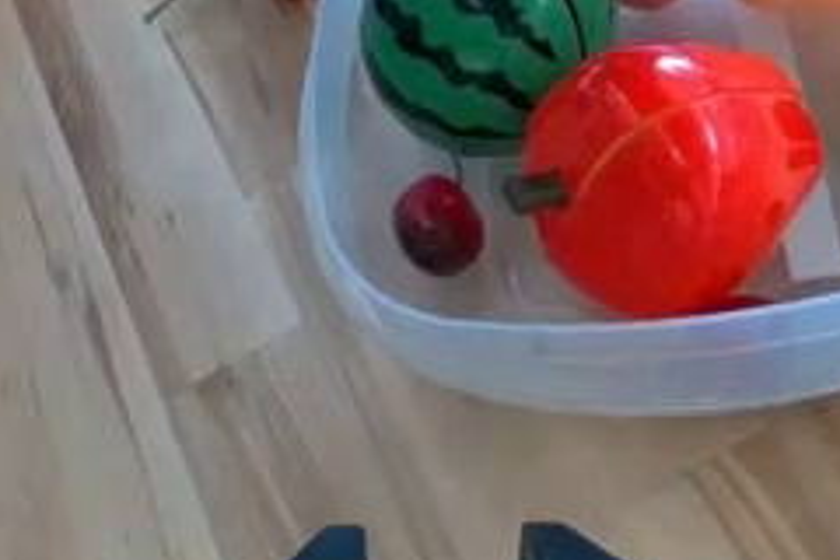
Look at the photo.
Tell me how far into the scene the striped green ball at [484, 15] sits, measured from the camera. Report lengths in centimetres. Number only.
27.2

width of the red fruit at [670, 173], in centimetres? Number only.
5.7

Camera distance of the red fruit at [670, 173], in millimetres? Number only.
245

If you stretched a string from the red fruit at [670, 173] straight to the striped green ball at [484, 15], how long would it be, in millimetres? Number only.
62

